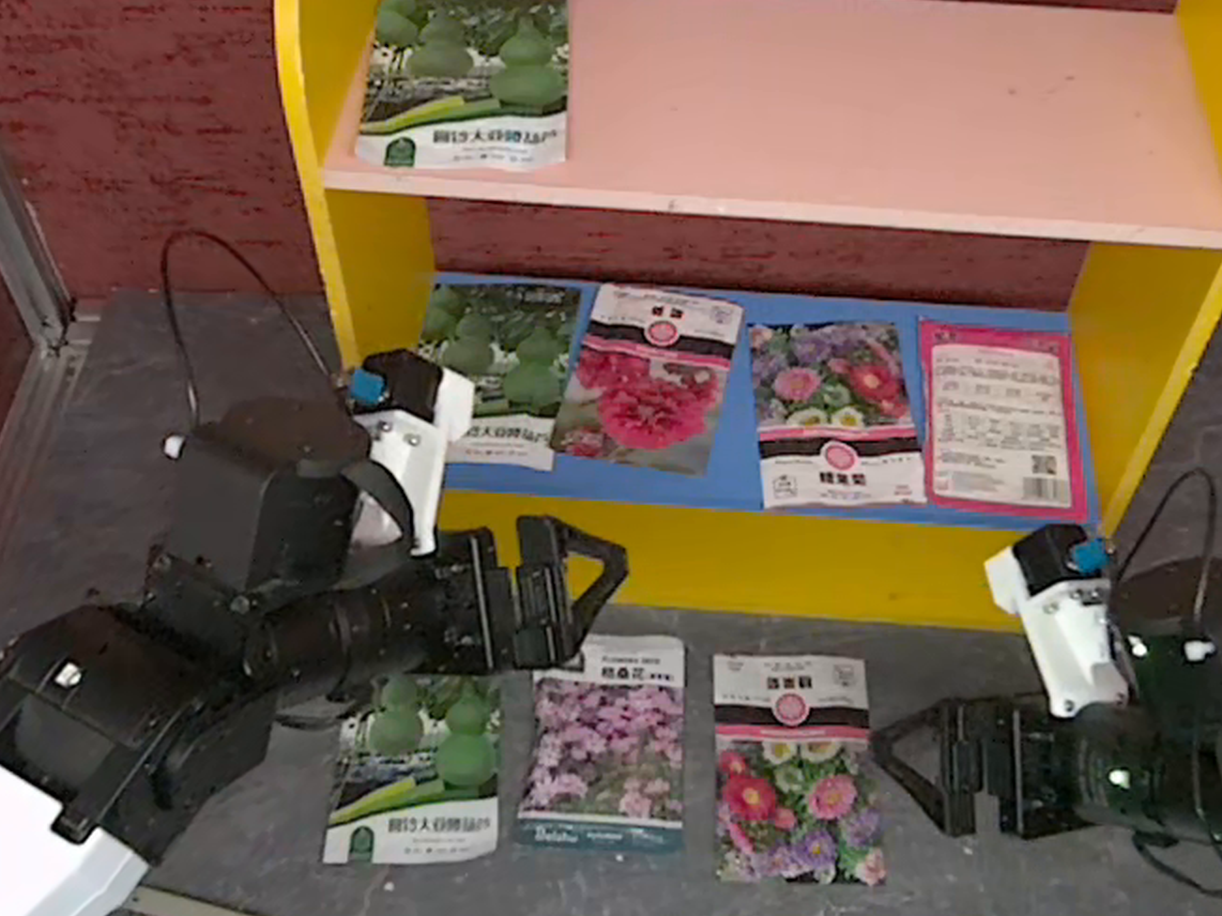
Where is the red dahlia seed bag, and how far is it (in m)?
(648, 389), 0.985 m
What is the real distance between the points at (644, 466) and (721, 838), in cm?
25.7
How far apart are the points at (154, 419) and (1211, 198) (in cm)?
84.3
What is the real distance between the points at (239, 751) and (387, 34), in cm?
47.2
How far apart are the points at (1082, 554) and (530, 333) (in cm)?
47.4
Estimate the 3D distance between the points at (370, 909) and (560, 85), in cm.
53.9
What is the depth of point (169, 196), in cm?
117.3
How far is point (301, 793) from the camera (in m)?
0.935
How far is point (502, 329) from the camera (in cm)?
101.1
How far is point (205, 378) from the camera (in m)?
1.191
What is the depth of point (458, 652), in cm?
59.9
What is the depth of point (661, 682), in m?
0.989
